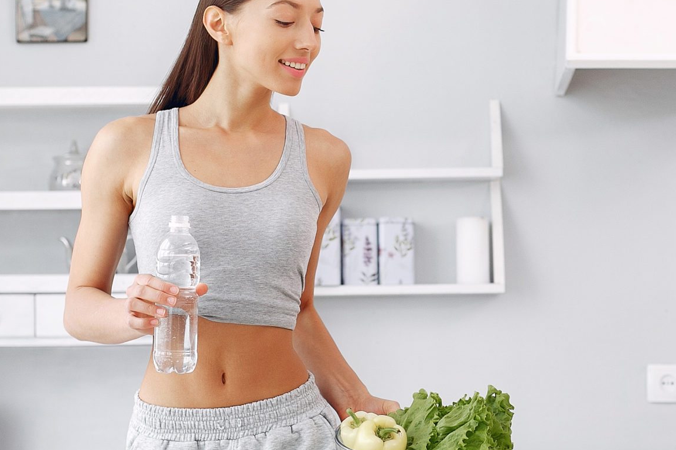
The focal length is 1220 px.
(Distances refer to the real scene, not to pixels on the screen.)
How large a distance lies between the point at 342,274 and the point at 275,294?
1356mm

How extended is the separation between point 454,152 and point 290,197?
1.52 meters

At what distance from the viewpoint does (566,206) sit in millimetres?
3280

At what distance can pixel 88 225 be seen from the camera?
1.88m

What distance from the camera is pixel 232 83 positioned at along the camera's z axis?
192cm

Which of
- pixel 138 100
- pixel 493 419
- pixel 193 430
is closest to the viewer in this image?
pixel 493 419

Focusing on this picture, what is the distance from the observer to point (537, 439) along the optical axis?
3.24 m

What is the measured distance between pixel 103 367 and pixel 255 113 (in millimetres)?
1618

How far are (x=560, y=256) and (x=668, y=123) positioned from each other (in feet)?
1.56

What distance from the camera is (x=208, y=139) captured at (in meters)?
1.89

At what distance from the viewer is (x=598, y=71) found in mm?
3288

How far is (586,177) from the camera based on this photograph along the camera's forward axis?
328 cm

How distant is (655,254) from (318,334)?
1532mm

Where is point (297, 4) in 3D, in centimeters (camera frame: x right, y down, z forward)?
(-6, -34, 187)

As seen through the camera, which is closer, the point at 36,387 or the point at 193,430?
the point at 193,430

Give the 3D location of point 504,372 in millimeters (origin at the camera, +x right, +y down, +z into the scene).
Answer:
(448, 399, 3257)

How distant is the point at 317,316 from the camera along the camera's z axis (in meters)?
2.03

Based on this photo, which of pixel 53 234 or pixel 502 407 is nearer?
pixel 502 407

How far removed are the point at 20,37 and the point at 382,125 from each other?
1018 mm

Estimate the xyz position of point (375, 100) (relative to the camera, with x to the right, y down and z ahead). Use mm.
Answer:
(105, -340, 3348)

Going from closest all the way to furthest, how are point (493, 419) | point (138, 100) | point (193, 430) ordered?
point (493, 419) < point (193, 430) < point (138, 100)

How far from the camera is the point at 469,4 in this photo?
3.35 metres

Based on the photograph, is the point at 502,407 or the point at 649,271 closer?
the point at 502,407
